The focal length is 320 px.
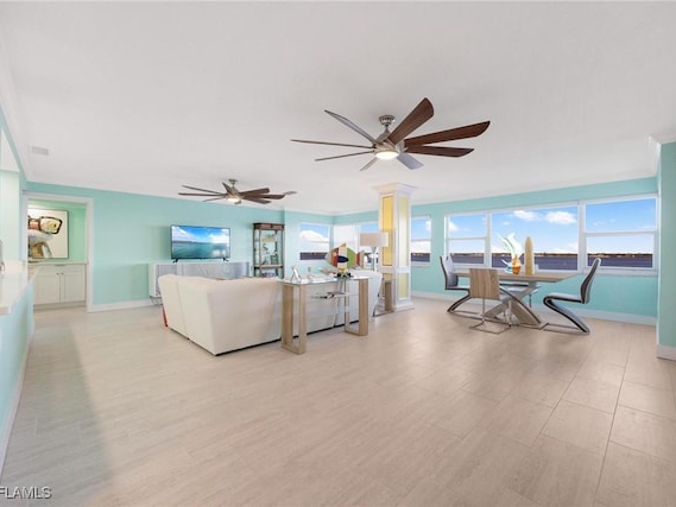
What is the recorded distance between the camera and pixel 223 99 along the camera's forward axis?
8.78 feet

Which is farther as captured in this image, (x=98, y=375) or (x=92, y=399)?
(x=98, y=375)

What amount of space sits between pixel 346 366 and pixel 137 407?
169cm

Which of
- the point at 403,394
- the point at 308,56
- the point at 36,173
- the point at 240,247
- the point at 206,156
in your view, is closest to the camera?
the point at 308,56

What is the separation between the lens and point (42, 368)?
10.2 ft

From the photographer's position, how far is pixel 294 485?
1520 mm

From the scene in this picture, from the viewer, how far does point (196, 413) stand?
221cm

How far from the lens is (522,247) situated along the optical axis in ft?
19.0

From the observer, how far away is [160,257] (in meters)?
6.99

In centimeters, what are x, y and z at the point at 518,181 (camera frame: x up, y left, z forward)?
(129, -322, 549)

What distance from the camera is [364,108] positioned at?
9.08 feet

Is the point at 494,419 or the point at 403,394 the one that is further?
the point at 403,394

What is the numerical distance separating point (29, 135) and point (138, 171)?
5.16 feet

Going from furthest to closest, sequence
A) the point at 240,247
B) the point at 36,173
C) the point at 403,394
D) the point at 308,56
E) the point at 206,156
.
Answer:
the point at 240,247
the point at 36,173
the point at 206,156
the point at 403,394
the point at 308,56

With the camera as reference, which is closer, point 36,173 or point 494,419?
point 494,419

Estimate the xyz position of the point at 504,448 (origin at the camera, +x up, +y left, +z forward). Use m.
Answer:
(-1.11, -0.95, 1.77)

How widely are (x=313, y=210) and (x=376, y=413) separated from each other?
7.77 meters

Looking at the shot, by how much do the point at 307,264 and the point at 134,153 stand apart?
19.5 feet

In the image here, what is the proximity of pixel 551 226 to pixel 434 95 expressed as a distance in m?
4.77

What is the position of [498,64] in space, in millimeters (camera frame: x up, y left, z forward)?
(1281, -1091, 2100)

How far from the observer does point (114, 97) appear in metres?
2.67

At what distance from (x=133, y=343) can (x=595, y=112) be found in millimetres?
5488

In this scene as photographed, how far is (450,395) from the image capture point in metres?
2.42
